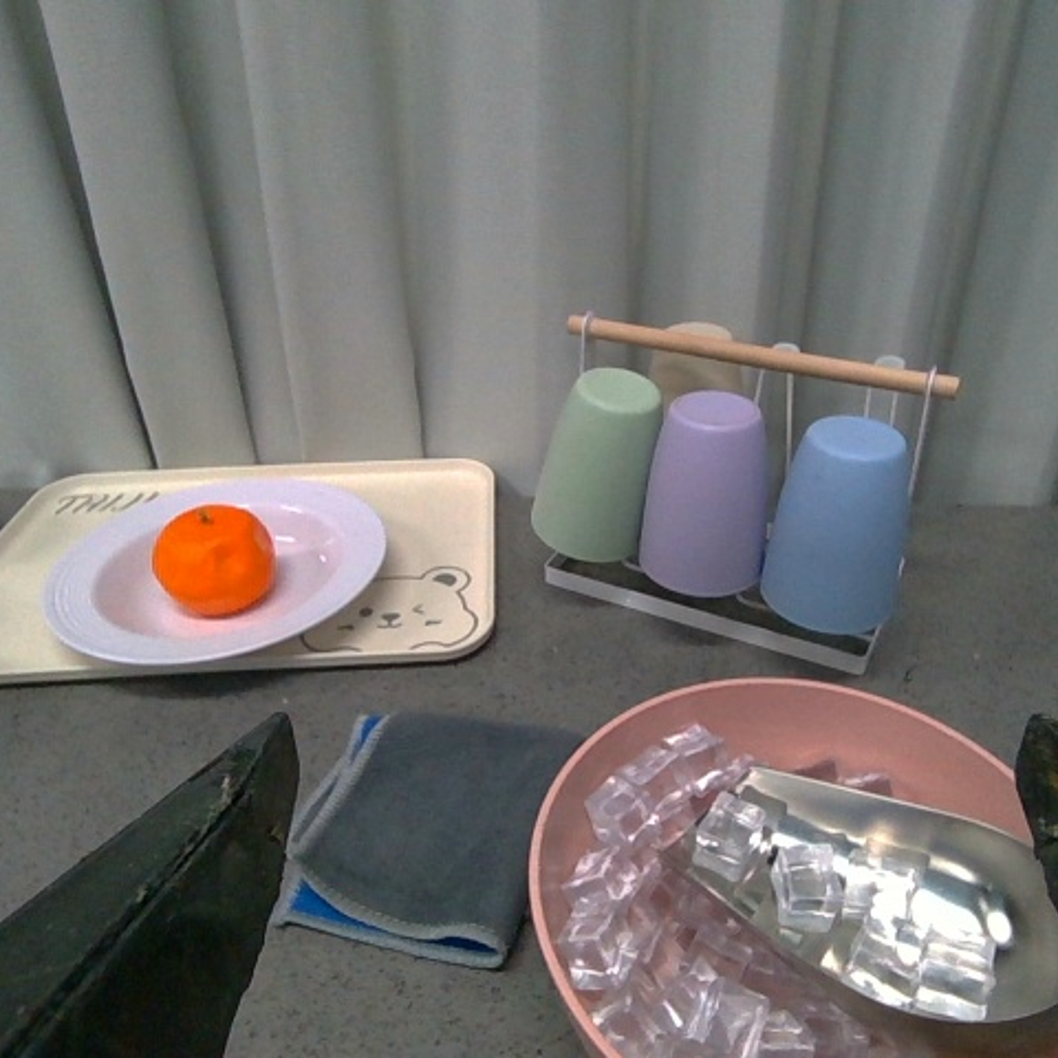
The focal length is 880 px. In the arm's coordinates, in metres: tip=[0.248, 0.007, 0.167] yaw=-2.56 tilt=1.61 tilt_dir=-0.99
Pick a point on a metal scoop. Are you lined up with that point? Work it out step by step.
Metal scoop: pixel (898, 893)
Where the gripper would land if it went straight down: below the image
Error right in the image ≈ 0.105 m
Error up in the image ≈ 0.140 m
Image right, in the arm's axes = (cos(yaw), sin(yaw)) = (cos(-2.56), sin(-2.56)) = (-0.836, -0.549)
Image up, in the arm's axes = (-sin(yaw), cos(yaw)) = (0.549, -0.836)
Move = error right × image right + error up × image up = 0.105 × (-0.836, -0.549) + 0.140 × (0.549, -0.836) = (-0.011, -0.175) m
Goal = tip + move = (0.248, 0.007) + (-0.011, -0.175) = (0.237, -0.168) m
Distance to move = √((-0.011)² + (-0.175)²) = 0.175 m
Lined up (within 0.02 m)? 0.175 ≥ 0.02, so no
